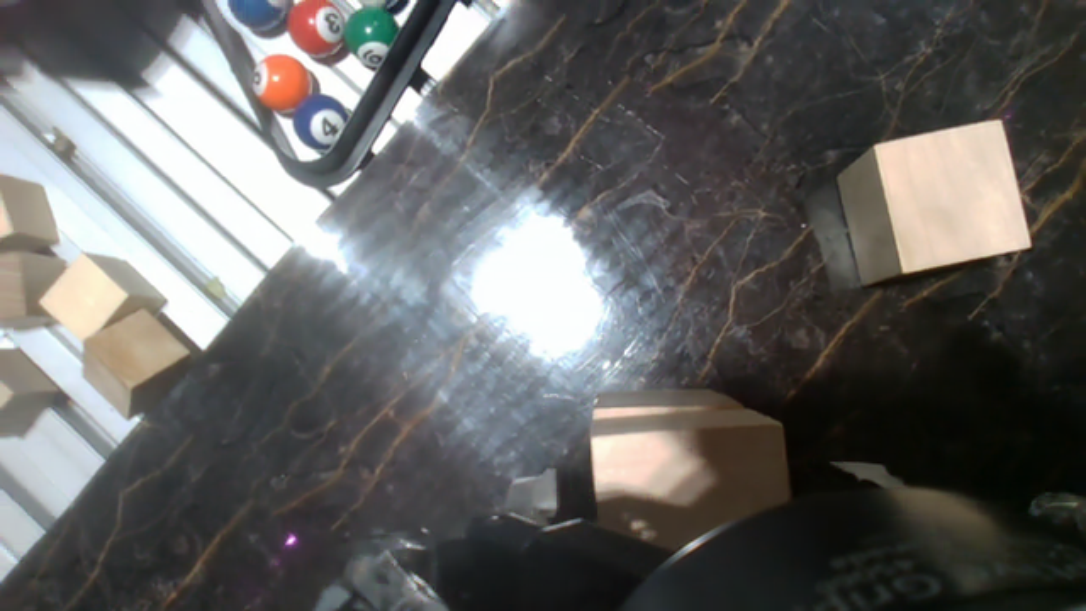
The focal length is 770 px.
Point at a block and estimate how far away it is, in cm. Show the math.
Location: (929, 187)
Opposite edges: (917, 136), (946, 266)
Apparent size = √((946 - 917)² + (266 - 136)²) = 133 px
Physical size ≈ 5.0 cm
Distance = focal length · physical size / apparent size = 770 · 5.0 / 133 = 28.9 cm
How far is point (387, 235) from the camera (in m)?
0.35
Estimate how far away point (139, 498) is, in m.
0.36
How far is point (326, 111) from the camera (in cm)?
34.2
